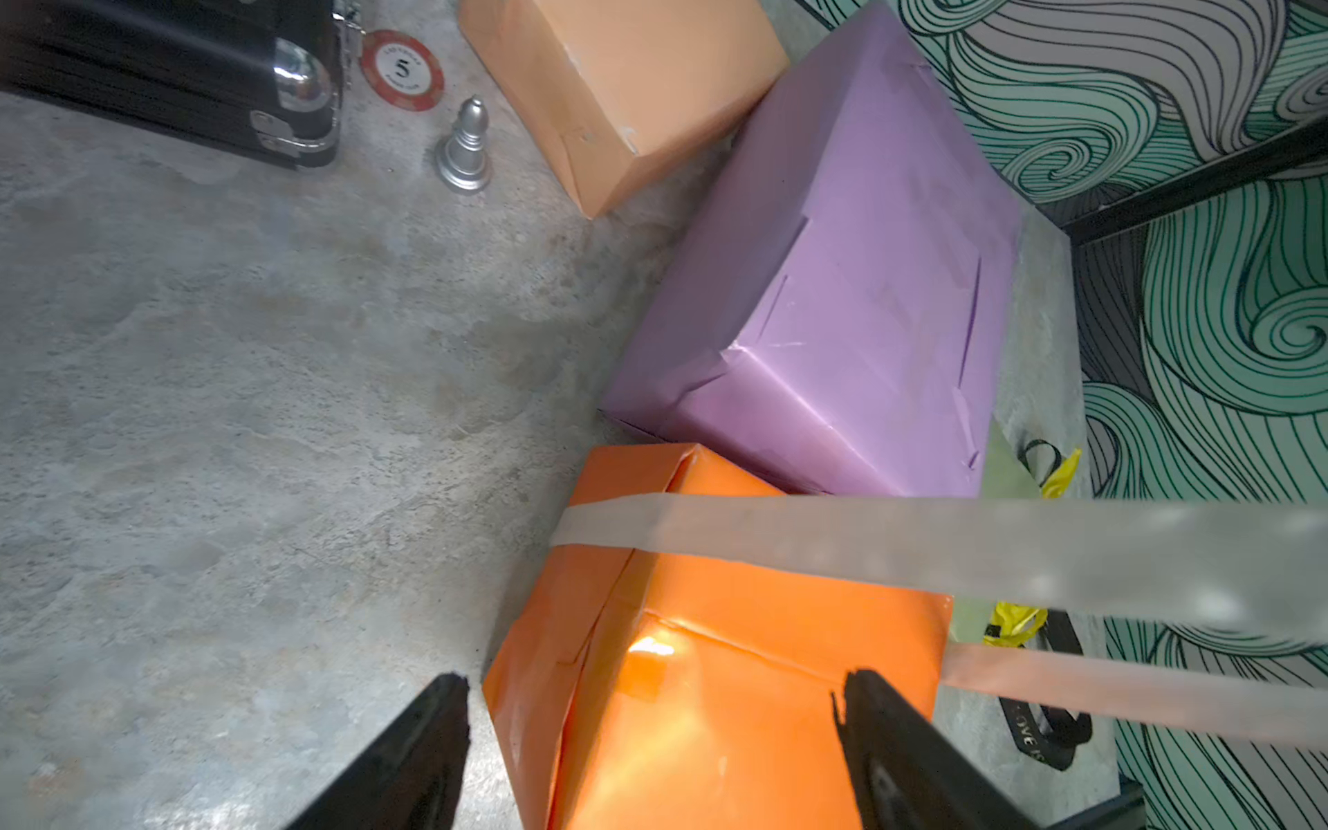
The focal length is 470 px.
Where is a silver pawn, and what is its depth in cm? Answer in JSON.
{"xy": [458, 157], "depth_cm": 23.5}
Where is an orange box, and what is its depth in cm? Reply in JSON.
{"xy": [671, 667], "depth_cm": 16.0}
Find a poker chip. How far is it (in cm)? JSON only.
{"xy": [403, 73], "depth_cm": 24.6}
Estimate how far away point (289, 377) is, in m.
0.208
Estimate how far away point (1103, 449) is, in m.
0.689
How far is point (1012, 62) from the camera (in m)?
0.521
